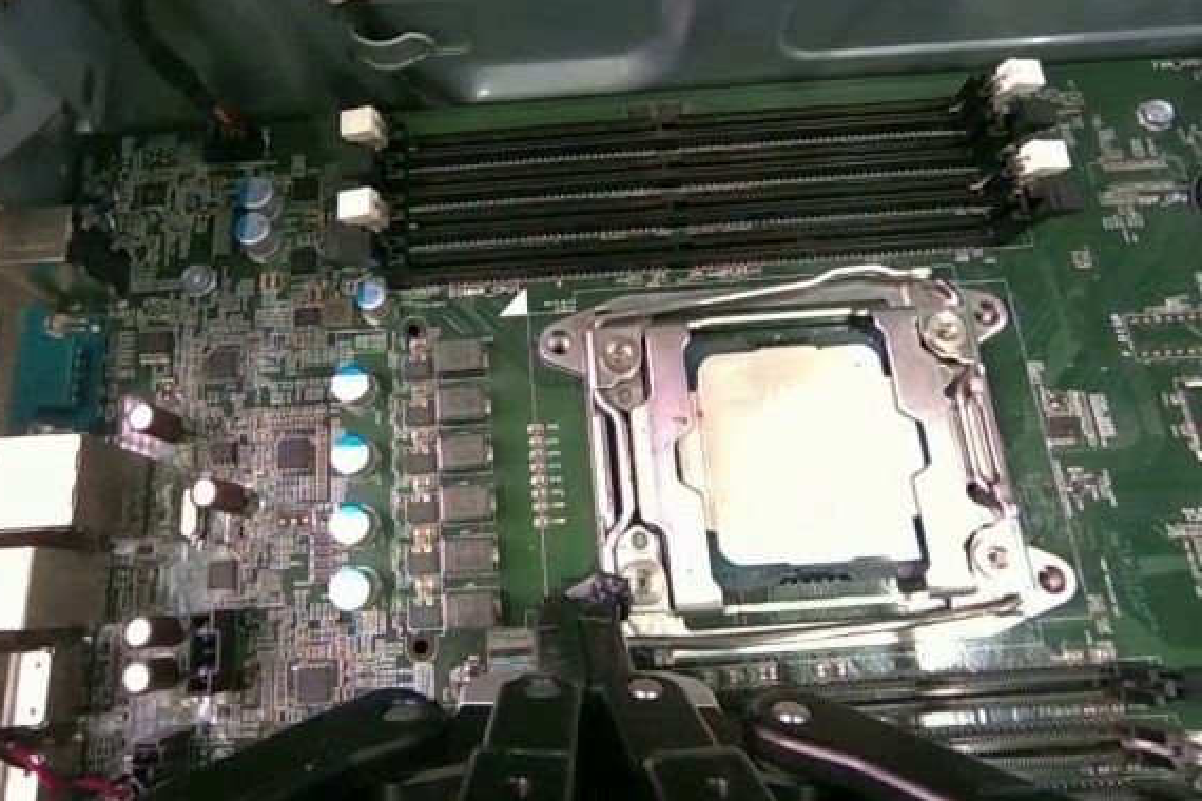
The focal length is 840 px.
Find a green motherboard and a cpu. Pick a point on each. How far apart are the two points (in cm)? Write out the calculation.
Green motherboard: pixel (275, 426), depth: about 18.4 cm
Cpu: pixel (802, 447), depth: about 17.0 cm
Offset in the image plane: about 11.1 cm
Depth offset = 18.4 - 17.0 = 1.4 cm
Straight-line distance = sqrt(offset in the image plane^2 + depth offset^2) = sqrt(11.1^2 + 1.4^2) = 11.2 cm
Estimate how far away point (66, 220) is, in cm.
17.3
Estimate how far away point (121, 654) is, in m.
0.168
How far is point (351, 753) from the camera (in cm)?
9.8
